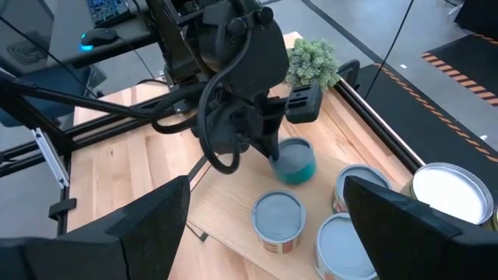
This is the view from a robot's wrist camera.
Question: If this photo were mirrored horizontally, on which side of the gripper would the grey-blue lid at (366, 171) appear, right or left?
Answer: left

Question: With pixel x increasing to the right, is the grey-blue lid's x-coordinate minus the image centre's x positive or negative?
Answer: positive

